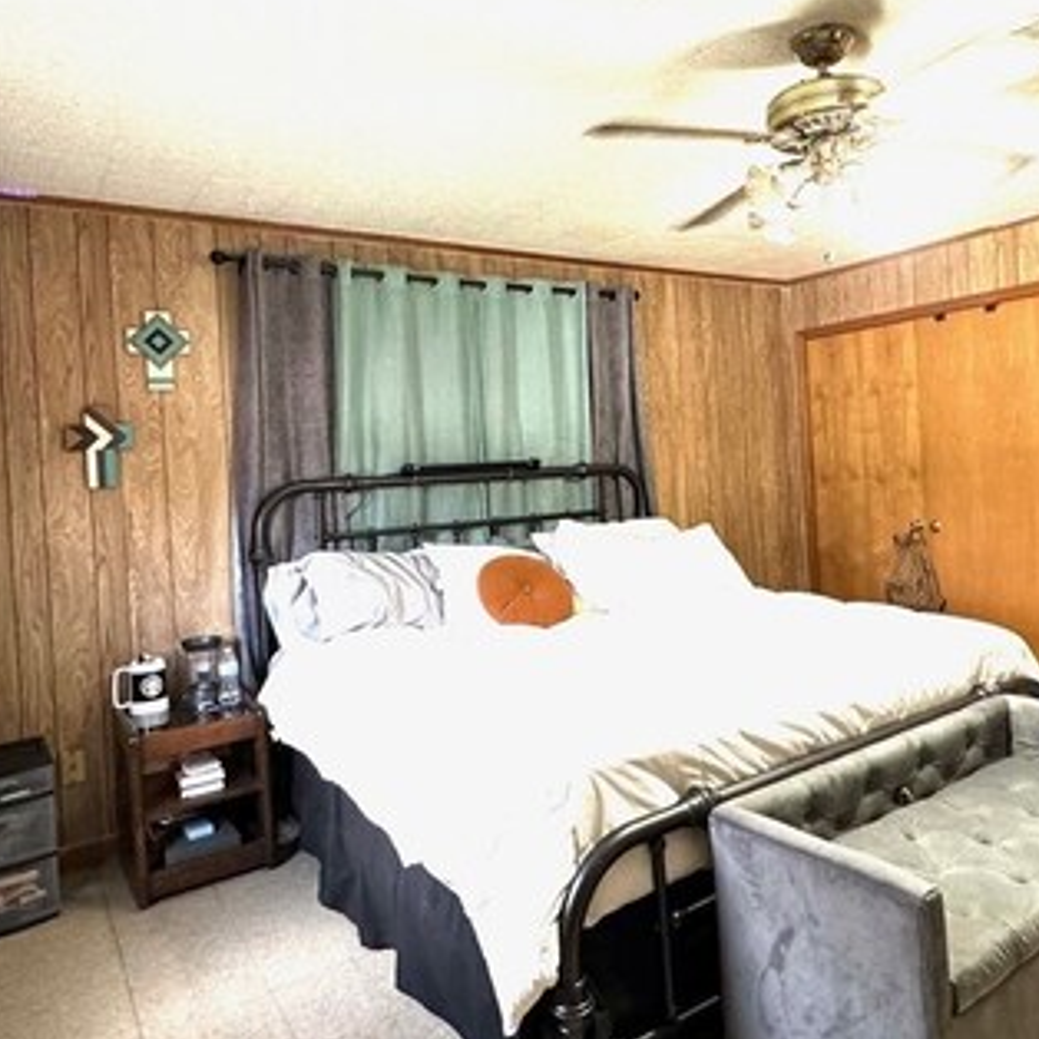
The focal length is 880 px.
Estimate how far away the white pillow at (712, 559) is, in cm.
360.4
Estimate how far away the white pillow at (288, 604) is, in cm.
315.6
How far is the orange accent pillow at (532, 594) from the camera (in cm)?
323.0
